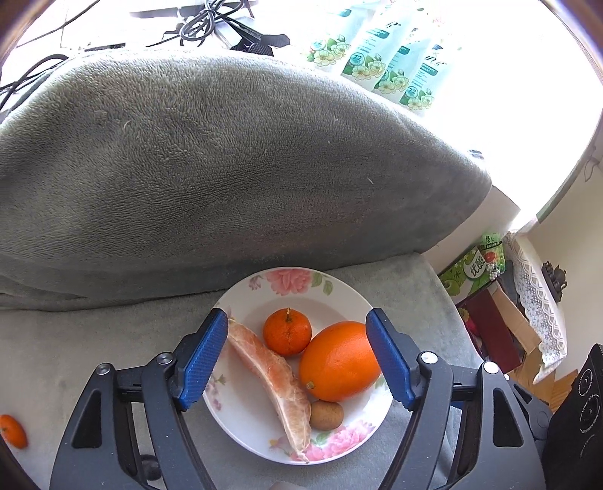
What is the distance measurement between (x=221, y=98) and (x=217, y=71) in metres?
0.01

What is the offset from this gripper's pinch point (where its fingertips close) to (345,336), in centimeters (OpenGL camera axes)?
(3.7, -3.1, -3.3)

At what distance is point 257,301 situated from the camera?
20.1 cm

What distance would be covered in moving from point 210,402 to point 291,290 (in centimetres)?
12.7

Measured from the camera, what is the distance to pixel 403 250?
32.8 cm

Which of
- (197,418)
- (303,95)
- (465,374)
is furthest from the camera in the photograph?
(197,418)

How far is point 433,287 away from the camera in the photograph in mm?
328

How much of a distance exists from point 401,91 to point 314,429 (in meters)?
0.46

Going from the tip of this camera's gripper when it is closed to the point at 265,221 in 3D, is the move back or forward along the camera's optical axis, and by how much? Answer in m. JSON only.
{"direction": "forward", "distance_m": 0.022}

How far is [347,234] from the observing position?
21.9 cm

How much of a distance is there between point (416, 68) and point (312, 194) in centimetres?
32.9

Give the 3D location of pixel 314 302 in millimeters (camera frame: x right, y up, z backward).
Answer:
(17, -52, -227)

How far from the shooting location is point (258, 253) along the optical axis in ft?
0.61

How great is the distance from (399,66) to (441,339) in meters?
0.41

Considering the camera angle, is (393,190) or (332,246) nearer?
(393,190)

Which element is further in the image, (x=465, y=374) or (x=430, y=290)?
(x=430, y=290)

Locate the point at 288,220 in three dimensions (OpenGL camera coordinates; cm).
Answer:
(-0.6, 2.1, -16.3)

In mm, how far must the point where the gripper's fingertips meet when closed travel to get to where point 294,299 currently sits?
92

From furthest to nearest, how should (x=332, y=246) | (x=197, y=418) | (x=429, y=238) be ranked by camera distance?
(x=429, y=238) → (x=332, y=246) → (x=197, y=418)

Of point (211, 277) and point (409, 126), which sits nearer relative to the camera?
point (409, 126)

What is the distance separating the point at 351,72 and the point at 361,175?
230 mm

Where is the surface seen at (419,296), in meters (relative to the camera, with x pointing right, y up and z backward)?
(0.181, -0.069, -0.305)

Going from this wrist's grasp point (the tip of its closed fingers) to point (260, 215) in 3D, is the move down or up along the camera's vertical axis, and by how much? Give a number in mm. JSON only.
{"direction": "up", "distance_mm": 57}

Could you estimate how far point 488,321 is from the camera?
52.7 cm

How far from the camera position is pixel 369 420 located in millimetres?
155

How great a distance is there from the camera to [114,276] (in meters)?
0.12

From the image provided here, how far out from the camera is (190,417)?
135 mm
